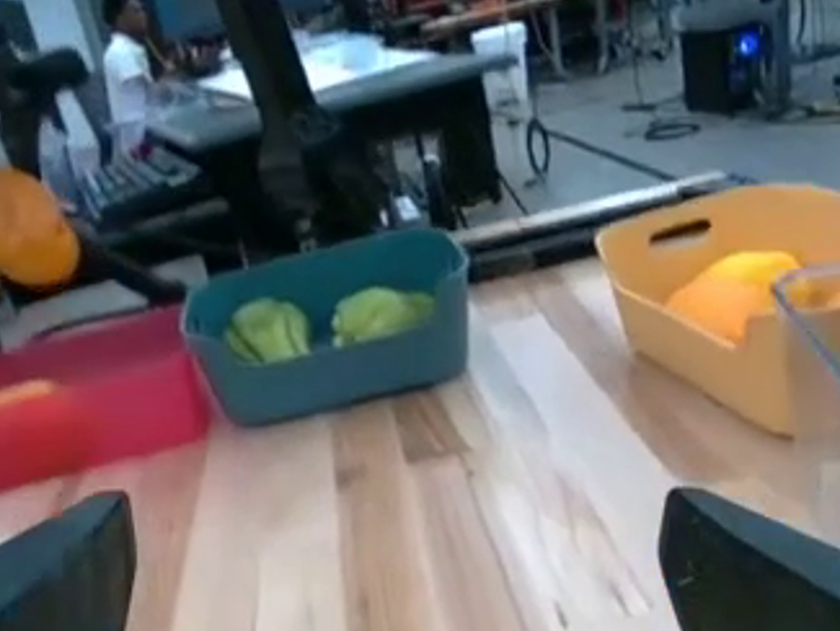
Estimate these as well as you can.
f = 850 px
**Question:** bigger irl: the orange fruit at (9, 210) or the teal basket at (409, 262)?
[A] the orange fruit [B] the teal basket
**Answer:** [B] the teal basket

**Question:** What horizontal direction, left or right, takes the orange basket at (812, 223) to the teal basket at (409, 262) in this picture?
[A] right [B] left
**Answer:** [B] left

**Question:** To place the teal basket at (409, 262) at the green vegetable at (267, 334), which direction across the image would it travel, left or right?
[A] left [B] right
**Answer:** [A] left

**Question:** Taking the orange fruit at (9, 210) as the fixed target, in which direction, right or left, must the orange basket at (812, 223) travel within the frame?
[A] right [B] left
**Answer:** [B] left

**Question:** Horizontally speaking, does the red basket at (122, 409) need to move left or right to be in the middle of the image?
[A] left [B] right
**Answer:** [B] right

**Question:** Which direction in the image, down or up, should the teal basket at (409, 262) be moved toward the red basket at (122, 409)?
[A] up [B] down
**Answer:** [B] down

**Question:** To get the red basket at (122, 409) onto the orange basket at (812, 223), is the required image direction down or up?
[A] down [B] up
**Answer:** [B] up

